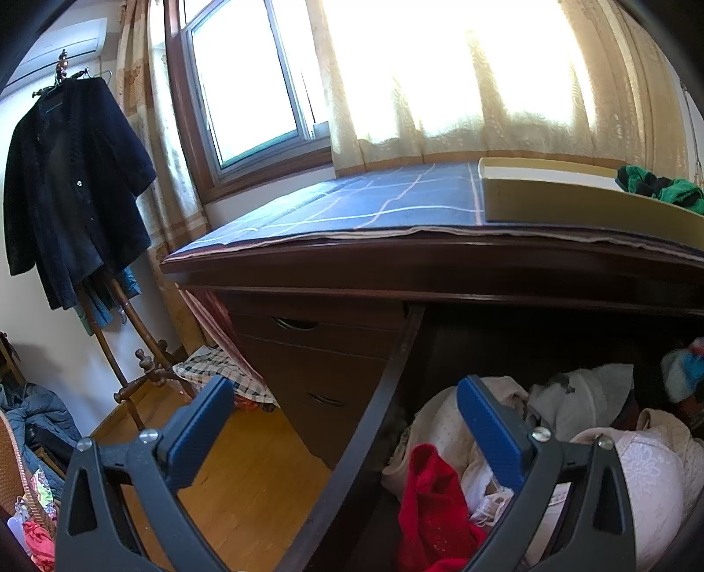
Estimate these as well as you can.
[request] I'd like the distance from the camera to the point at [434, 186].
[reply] About 316 millimetres.
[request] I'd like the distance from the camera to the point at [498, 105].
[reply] About 449 millimetres.
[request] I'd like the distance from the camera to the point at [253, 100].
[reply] About 848 millimetres.
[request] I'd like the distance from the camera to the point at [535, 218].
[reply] About 146 millimetres.
